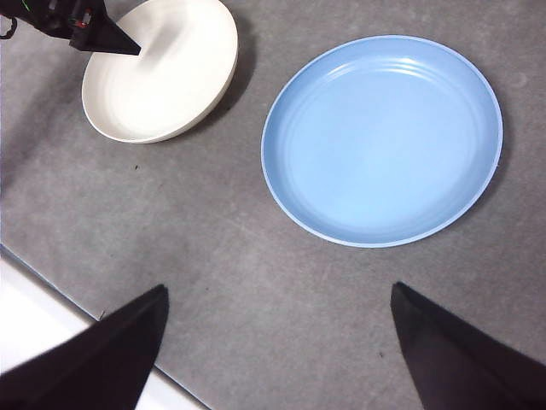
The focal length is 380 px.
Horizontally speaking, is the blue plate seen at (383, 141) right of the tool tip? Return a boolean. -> True
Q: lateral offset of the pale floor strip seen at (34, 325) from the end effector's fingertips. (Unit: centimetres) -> left by 25.3
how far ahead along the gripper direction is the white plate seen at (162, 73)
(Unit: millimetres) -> 380
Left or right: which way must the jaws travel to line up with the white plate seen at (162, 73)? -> left
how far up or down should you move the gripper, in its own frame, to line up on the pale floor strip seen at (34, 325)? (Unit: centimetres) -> down by 18.9
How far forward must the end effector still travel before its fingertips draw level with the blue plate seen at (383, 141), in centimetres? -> 24.1
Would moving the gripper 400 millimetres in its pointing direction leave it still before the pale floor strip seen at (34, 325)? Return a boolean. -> False
